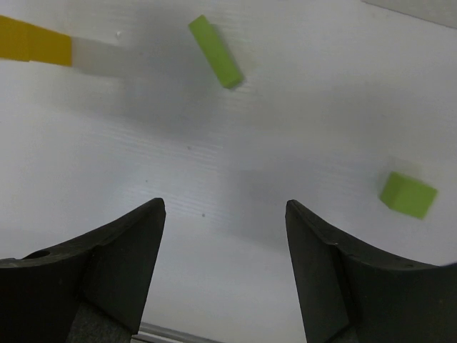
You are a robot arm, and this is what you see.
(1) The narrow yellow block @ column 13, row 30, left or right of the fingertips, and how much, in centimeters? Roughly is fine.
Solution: 14 centimeters left
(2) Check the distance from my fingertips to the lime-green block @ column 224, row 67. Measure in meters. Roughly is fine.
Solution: approximately 0.10 meters
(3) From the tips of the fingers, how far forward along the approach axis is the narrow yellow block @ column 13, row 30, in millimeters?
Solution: approximately 101 millimeters
